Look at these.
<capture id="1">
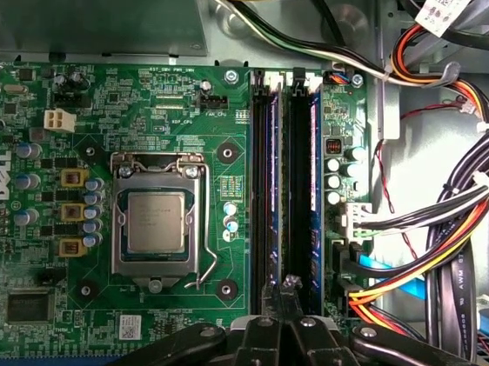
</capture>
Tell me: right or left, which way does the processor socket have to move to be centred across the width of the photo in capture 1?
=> Right.
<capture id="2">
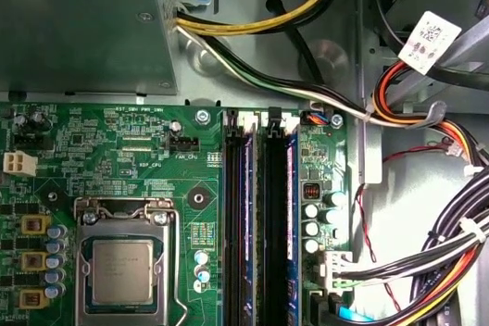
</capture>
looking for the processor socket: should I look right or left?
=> Left.
